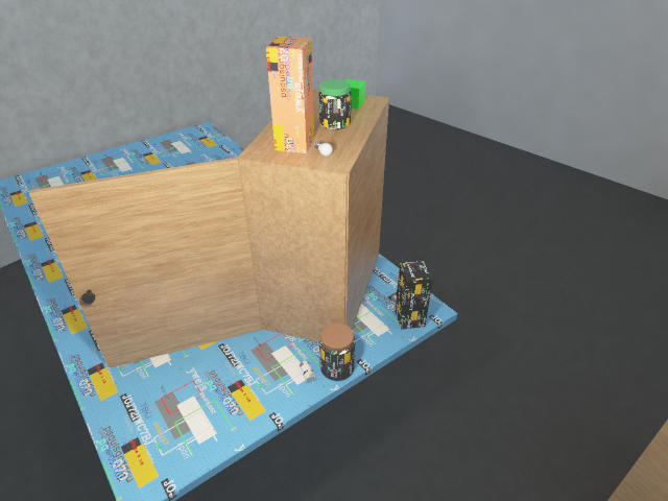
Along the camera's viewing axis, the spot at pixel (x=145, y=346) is 126 centimetres out.
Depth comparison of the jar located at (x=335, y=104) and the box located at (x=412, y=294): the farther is the box.
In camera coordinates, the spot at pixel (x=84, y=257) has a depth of 105 centimetres.
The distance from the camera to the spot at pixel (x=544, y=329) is 256 centimetres.
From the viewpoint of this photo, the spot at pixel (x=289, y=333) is 134 centimetres away.
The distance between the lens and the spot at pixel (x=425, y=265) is 130 centimetres.
